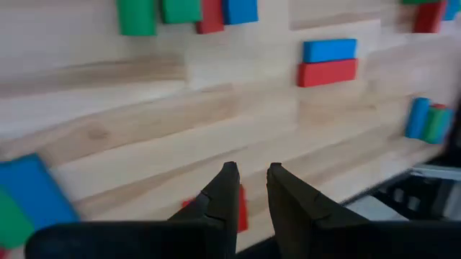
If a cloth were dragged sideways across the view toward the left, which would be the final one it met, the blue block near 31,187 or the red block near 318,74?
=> the blue block
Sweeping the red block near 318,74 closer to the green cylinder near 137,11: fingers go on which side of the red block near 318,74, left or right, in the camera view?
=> right
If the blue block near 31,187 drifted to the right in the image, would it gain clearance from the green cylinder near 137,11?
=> no
